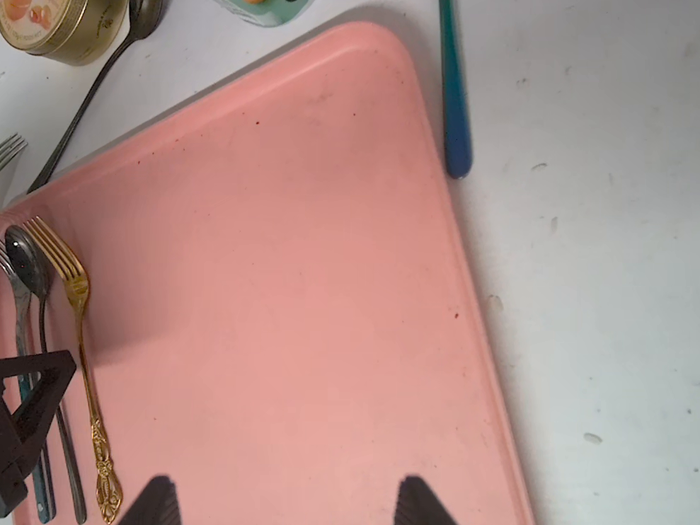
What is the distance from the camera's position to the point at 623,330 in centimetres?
20.5

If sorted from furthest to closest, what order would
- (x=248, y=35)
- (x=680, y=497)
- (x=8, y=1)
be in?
(x=8, y=1) → (x=248, y=35) → (x=680, y=497)

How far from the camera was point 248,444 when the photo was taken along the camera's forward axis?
0.903ft

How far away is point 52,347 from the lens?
342 mm

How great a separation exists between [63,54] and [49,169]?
0.277ft

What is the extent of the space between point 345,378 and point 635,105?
16.7 centimetres

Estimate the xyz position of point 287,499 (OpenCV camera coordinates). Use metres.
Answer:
(-0.037, 0.121, 0.267)

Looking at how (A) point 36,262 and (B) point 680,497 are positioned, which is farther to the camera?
(A) point 36,262

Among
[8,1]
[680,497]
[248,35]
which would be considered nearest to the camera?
[680,497]

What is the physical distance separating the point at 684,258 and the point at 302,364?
0.557ft

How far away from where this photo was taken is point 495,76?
0.22m

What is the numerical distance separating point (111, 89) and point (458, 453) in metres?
0.30

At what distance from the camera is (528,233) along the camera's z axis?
0.706ft

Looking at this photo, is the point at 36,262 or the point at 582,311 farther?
the point at 36,262

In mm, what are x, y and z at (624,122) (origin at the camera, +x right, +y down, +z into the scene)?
(105, -52, 201)

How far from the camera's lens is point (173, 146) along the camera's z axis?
0.942 ft

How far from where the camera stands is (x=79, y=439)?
333 mm

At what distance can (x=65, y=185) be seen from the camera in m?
0.32

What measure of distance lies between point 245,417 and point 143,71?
0.22 m

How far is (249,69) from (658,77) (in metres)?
0.19

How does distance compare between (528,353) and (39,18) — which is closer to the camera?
(528,353)

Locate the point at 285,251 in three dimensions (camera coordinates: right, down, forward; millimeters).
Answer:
(-37, -6, 260)

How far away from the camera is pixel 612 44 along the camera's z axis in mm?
200
